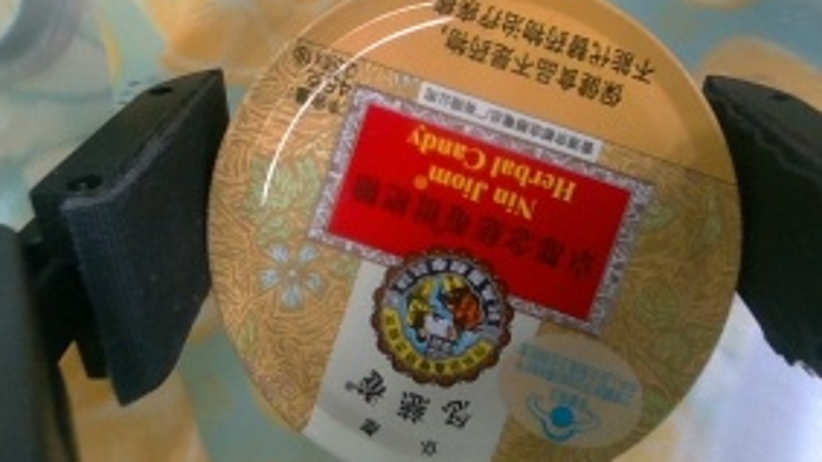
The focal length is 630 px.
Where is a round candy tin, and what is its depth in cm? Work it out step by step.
Position in the image: (474, 201)
Endpoints: (210, 233), (739, 233)
Span in the image = 739 − 210 = 529 px
Real span ≈ 6.3 cm
Depth = focal length × real span / span in the image = 630 × 6.3 / 529 = 7.5 cm
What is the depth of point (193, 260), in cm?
7.6
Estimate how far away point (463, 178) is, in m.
0.075
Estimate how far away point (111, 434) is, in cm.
12.0
